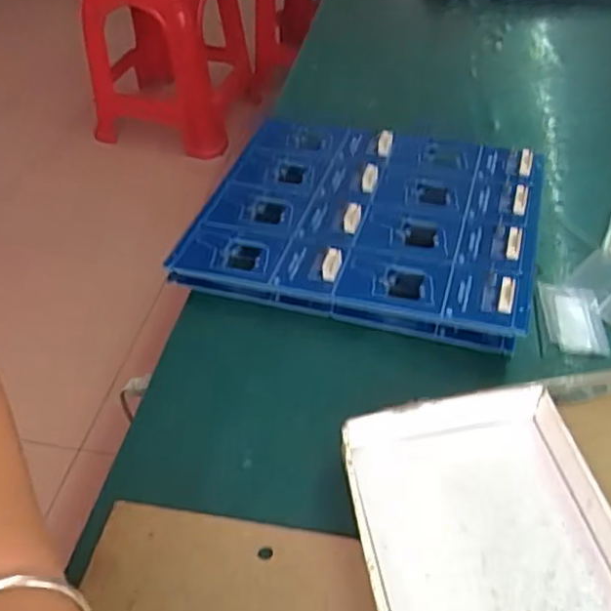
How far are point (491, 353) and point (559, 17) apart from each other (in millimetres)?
438

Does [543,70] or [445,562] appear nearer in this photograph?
[445,562]

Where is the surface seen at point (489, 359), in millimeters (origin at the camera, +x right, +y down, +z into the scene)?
(93, 27, 319)

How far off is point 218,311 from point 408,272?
0.346 feet

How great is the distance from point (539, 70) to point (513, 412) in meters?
0.363

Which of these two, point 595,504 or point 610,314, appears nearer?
point 595,504

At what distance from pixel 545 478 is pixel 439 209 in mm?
165

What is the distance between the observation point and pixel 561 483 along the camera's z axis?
263mm

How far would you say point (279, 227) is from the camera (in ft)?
1.201

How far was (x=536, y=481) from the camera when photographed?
0.264 meters

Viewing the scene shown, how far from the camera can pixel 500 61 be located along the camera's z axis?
0.536 meters

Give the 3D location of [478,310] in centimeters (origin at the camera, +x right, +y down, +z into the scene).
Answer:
(8.6, 0.3, 31.3)

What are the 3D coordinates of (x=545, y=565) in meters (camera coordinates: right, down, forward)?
(0.092, 0.100, 0.241)

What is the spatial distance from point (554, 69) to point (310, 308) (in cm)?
35.1

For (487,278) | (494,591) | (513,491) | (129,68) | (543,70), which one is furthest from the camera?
(129,68)

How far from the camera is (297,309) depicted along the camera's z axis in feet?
1.131

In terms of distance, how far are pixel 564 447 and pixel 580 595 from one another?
0.057 meters

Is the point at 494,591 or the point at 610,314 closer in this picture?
the point at 494,591

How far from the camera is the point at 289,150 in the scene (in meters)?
0.425

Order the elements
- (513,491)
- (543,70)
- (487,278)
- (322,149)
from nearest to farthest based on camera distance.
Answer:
(513,491)
(487,278)
(322,149)
(543,70)

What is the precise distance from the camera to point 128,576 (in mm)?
250

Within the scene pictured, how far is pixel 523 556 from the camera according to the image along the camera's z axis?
0.797ft

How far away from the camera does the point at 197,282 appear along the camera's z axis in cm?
35.3
